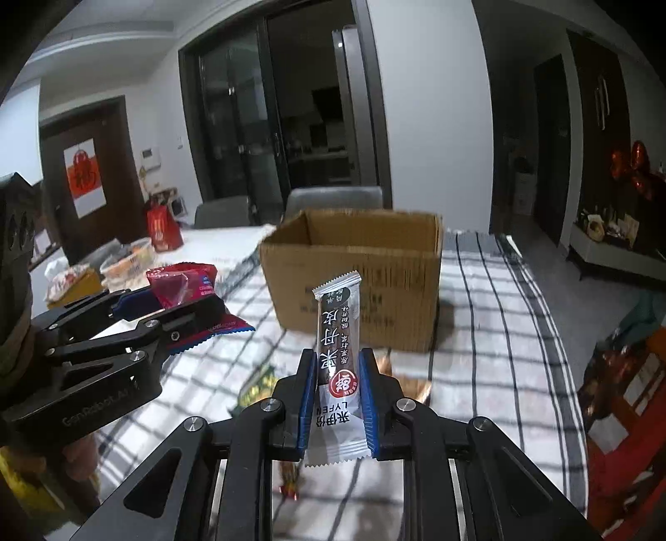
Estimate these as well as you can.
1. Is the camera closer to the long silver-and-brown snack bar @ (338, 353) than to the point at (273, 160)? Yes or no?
Yes.
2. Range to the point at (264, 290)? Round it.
About 0.5 metres from the camera.
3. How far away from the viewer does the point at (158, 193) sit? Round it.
1.8 metres.
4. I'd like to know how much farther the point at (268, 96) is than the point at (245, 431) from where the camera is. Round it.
By about 1.3 metres.
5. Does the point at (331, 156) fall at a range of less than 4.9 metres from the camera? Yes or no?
Yes.
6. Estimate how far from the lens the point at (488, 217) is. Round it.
1.3 metres.
